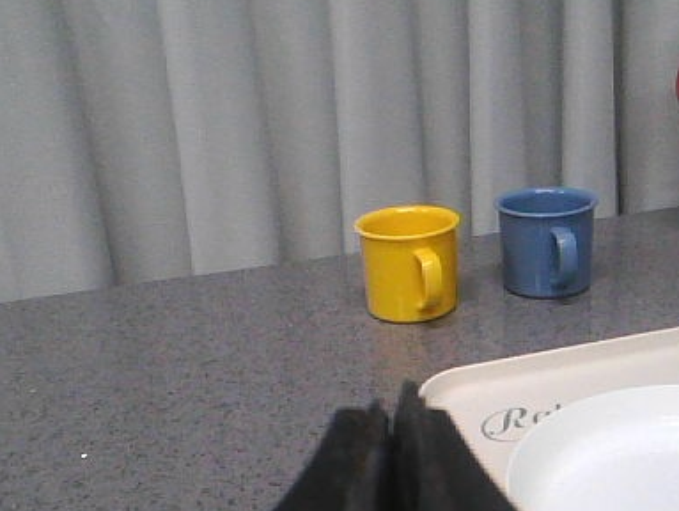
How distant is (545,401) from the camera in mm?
496

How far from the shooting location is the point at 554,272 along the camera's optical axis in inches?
25.24

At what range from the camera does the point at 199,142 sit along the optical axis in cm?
74.3

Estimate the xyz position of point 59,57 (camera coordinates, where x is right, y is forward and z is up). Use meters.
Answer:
(-0.222, 0.715, 0.157)

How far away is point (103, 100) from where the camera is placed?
0.740 metres

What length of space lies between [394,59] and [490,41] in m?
0.086

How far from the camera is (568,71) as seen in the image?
31.45 inches

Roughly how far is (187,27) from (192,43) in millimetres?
13

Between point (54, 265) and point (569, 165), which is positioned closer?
point (54, 265)

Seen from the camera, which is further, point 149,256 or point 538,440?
point 149,256

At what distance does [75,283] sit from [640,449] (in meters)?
0.506

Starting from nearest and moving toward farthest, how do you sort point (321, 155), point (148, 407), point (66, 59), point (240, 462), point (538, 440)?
point (538, 440), point (240, 462), point (148, 407), point (66, 59), point (321, 155)

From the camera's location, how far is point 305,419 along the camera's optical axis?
51.2 cm

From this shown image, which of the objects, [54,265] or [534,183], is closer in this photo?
[54,265]

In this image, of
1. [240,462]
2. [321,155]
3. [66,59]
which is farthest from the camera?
[321,155]

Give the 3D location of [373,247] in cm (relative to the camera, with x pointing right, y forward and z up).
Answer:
(2.4, 62.3, 0.6)

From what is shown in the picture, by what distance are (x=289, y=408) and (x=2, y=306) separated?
0.344 m

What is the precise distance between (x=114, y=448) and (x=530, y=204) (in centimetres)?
36.7

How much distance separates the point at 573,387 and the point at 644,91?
0.416 metres

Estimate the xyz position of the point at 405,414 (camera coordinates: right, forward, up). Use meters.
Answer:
(0.009, 0.122, -0.022)

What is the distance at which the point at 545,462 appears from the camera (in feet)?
1.381

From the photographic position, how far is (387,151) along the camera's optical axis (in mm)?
784

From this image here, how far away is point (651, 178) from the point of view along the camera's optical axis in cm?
84.4
